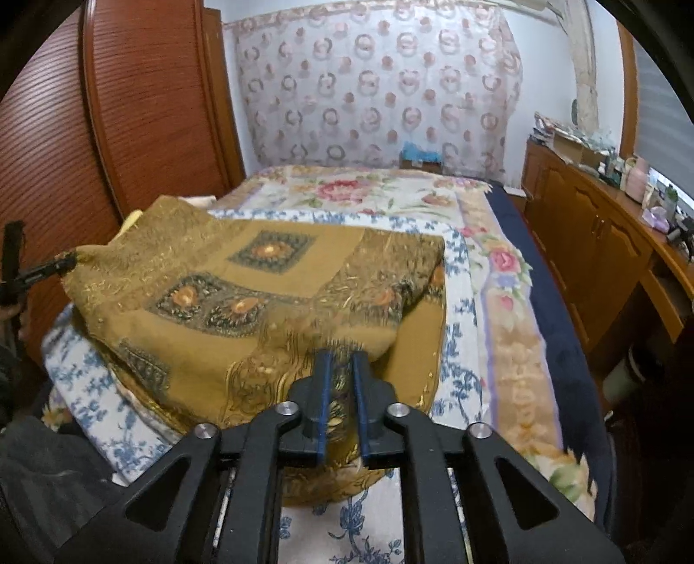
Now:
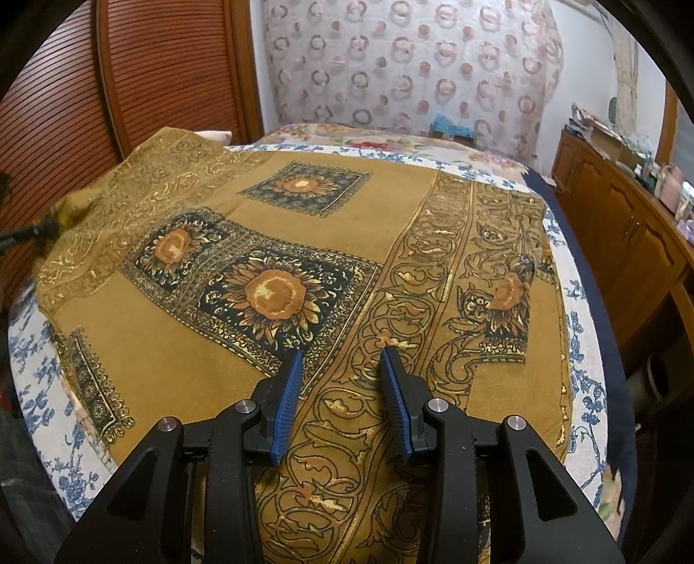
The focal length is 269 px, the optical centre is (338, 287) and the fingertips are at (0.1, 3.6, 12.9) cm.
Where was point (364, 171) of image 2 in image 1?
[312, 235]
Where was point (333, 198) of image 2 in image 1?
[289, 259]
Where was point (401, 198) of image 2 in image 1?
[333, 255]
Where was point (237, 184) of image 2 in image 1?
[224, 251]
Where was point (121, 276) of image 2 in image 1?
[147, 312]
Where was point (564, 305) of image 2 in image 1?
[446, 318]
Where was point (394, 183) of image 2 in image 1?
[331, 243]
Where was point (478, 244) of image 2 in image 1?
[374, 283]
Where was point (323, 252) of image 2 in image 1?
[279, 295]
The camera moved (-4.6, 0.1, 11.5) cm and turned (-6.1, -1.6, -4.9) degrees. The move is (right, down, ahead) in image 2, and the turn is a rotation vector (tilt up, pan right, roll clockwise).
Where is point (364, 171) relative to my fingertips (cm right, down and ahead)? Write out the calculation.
Match in image 1: (312, 235)
Lens distortion: small
Corrected for the turn = (312, 235) rotated by (6.1, 1.6, 4.9) degrees = (325, 203)
Disparity in x = 325 - 364 = -39 px
Pixels from centre = 325 - 338 = -13 px
Depth = (focal length * move right - pixels from centre * move ahead) / disparity = (269 * (-4.6) - (-13) * 11.5) / (-39) = (-1237.4 - (-149.5)) / (-39) = -1087.9 / (-39) = 27.9 cm
Right of the camera ≈ 2.9 cm
Down from the camera ≈ -12.9 cm
From the fingertips = (right, down, depth) - fingertips = (2.9, -12.9, 27.9) - (0.1, 3.6, 12.9) = (2.8, -16.5, 15.0) cm
Would closing now pinch that exact spot? no
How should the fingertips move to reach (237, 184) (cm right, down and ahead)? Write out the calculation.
Match in image 1: (224, 251)
Lens distortion: too large to triangulate
Depth ≈ 26.3 cm
Right of the camera ≈ -10.9 cm
Down from the camera ≈ -11.2 cm
From the fingertips = (right, down, depth) - fingertips = (-10.9, -11.2, 26.3) - (0.1, 3.6, 12.9) = (-11.0, -14.8, 13.4) cm
Would closing now pinch that exact spot? no
